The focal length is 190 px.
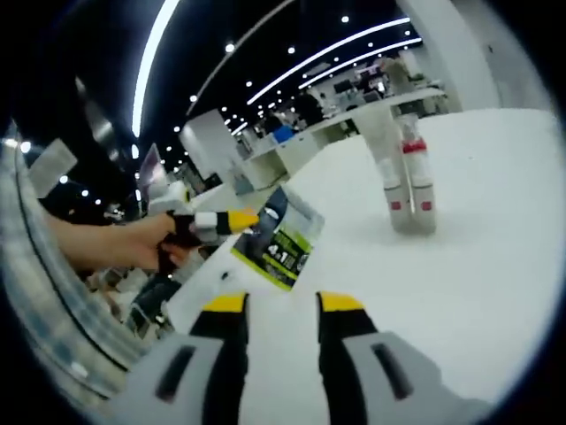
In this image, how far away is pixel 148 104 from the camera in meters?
2.316

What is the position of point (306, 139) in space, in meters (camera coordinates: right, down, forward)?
(0.342, -1.062, 2.594)

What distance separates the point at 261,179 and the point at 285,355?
3688 mm

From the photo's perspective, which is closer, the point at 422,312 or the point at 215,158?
the point at 422,312

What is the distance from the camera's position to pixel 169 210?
10.17 inches

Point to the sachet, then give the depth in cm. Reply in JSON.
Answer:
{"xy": [281, 235], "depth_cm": 28.7}

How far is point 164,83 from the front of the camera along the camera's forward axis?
2138 mm

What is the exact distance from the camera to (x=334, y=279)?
266mm

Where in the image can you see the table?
(495,257)

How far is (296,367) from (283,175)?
3.931 metres

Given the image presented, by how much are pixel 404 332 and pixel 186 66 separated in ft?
12.117

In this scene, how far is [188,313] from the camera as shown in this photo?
1.117 feet

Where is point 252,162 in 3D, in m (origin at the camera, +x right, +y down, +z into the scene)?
(-0.621, -0.984, 3.632)

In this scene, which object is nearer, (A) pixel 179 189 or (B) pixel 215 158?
(A) pixel 179 189

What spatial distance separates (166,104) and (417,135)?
13.825ft

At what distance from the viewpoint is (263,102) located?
16.945 ft

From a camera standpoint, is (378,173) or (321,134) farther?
(321,134)

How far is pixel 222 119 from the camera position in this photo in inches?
172.71

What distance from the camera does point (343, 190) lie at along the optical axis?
48.4cm
